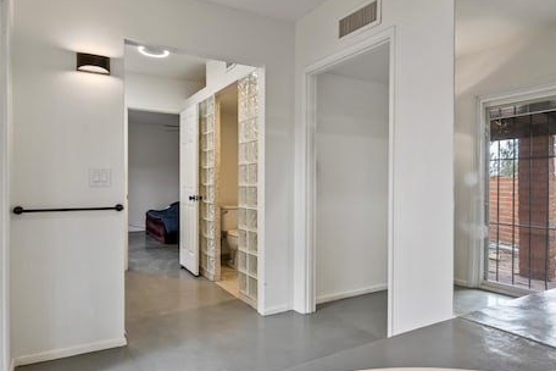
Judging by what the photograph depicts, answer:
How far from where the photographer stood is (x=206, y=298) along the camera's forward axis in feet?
11.7

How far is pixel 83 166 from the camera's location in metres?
2.46

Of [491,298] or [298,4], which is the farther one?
[298,4]

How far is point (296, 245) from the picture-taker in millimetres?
3271

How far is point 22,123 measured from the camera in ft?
7.45

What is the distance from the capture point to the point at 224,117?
555cm

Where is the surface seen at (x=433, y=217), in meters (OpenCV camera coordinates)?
(0.90, 0.19, 2.08)

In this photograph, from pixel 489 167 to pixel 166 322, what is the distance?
258 cm

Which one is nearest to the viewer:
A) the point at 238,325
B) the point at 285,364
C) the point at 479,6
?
the point at 479,6

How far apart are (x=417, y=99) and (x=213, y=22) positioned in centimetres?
179

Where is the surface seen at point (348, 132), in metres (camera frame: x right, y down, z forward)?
(0.72, -0.54, 3.72)

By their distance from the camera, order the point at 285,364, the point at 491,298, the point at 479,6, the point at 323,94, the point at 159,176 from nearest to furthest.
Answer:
the point at 491,298 → the point at 479,6 → the point at 285,364 → the point at 323,94 → the point at 159,176

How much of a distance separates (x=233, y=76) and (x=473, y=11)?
2482 millimetres

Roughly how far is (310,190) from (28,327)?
228cm

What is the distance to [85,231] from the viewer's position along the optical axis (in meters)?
2.45

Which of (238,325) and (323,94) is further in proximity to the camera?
(323,94)

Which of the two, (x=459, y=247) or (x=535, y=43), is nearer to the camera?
(x=535, y=43)

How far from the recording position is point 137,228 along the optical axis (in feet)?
27.4

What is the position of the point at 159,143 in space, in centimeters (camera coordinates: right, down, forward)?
(-286, -100, 865)

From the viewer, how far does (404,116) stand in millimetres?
2280

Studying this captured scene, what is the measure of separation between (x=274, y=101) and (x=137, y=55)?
214cm

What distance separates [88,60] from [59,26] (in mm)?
297

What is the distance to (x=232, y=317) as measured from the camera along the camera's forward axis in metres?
3.06
